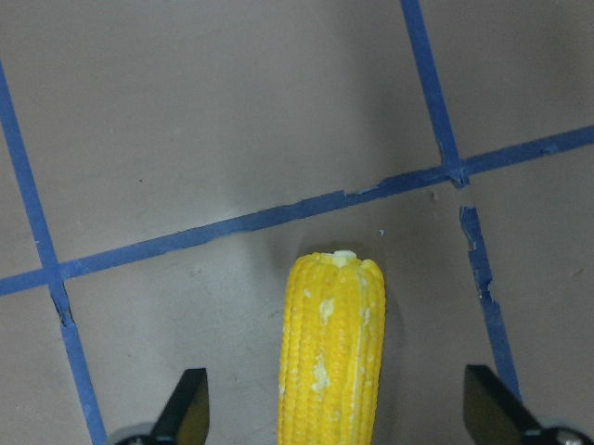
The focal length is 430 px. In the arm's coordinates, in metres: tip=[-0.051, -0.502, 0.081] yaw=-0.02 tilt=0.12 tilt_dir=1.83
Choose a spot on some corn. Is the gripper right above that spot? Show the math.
Corn: at (335, 300)
Where the gripper would land: (330, 347)
Error right in the picture ≈ 0.003 m
Error up in the picture ≈ 0.022 m
Picture right, in the arm's axes = (cos(yaw), sin(yaw)) = (cos(-0.02), sin(-0.02)) = (1.000, -0.020)
Picture up, in the arm's axes = (-sin(yaw), cos(yaw)) = (0.020, 1.000)
Move = error right × picture right + error up × picture up = 0.003 × (1.000, -0.020) + 0.022 × (0.020, 1.000) = (0.003, 0.022) m
Target = tip + move = (-0.051, -0.502) + (0.003, 0.022) = (-0.048, -0.480) m
Distance to move = √(0.003² + 0.022²) = 0.022 m
Lined up (within 0.02 m)? 0.022 ≥ 0.02, so no
